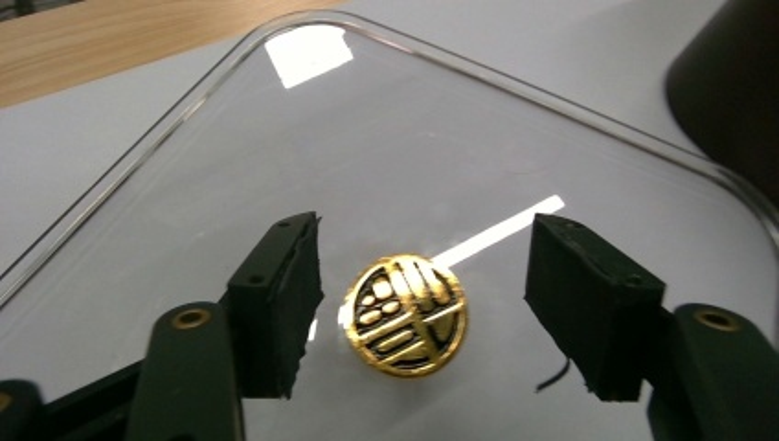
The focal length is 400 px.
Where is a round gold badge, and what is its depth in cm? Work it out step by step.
Position in the image: (406, 315)
Edges: (352, 288), (460, 342)
Apparent size = sqrt((460 - 352)**2 + (342 - 288)**2) = 121 px
Real size ~ 4.2 cm
Distance from the camera = focal length * real size / apparent size = 400 * 4.2 / 121 = 13.9 cm
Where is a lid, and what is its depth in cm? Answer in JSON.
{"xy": [368, 138], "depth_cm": 17.5}
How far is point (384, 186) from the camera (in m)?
0.165
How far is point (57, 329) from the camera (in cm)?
13.7
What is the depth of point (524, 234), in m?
0.160
